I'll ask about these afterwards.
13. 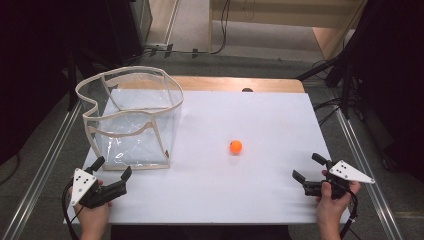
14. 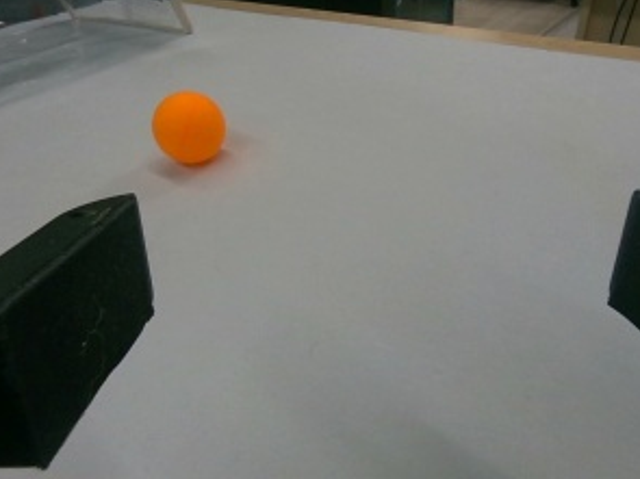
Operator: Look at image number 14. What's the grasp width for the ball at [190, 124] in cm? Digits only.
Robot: 3.9
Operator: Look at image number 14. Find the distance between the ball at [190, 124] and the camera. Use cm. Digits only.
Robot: 25.2
